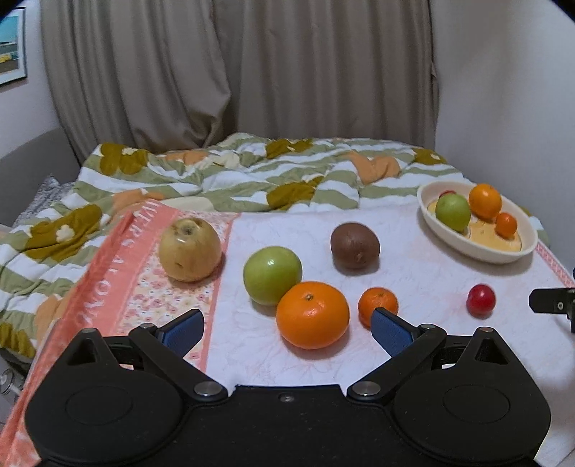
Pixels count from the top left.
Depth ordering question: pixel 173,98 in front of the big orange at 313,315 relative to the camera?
no
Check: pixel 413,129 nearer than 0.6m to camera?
no
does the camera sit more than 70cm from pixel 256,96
yes
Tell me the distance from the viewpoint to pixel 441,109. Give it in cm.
~109.5cm
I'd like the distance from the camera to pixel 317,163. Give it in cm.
~97.6cm
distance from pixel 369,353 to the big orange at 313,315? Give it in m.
~0.062m
